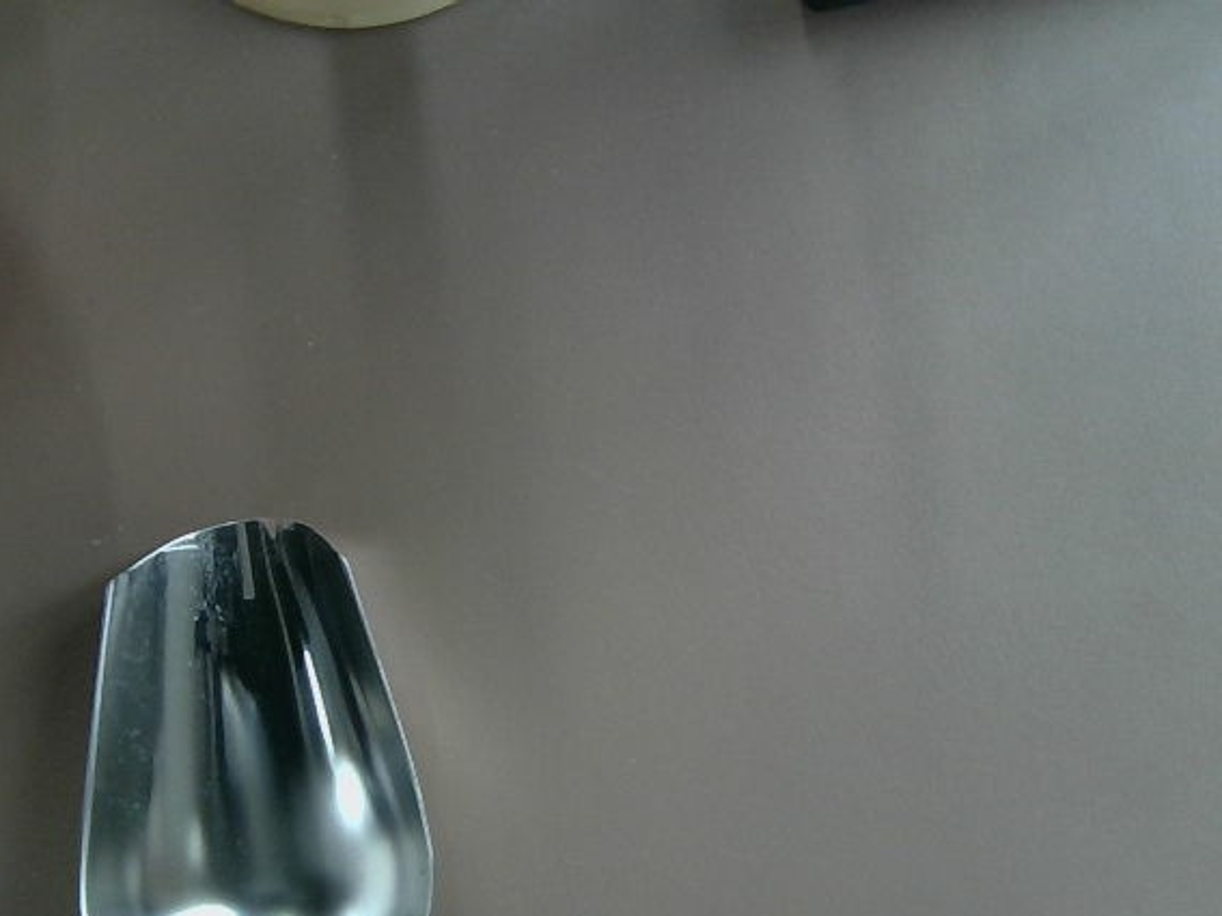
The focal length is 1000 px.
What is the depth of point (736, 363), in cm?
29.9
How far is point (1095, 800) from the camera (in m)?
0.31
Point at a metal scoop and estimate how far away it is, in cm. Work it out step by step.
Location: (257, 845)
Opposite edges: (89, 778), (414, 778)
Apparent size = 414 − 89 = 325 px
True size ≈ 9.1 cm
Distance from the camera = focal length × true size / apparent size = 1000 × 9.1 / 325 = 28.0 cm
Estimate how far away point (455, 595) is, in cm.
30.5
